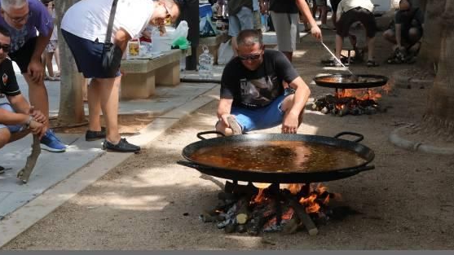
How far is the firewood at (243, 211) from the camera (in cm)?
536.1
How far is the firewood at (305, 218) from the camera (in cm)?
523.8
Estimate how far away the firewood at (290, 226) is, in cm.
521.5
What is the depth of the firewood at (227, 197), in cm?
566.0
